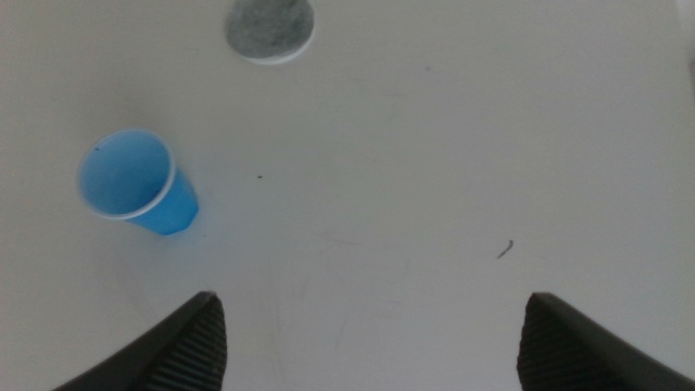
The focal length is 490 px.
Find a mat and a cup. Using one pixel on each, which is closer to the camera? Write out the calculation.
Mat: at (269, 27), depth ≈ 48.2 cm
Cup: at (137, 180), depth ≈ 39.8 cm
Comparison: 39.8 < 48.2
Answer: cup
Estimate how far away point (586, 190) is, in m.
0.390
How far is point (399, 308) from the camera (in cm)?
37.0
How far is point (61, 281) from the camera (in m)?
0.407
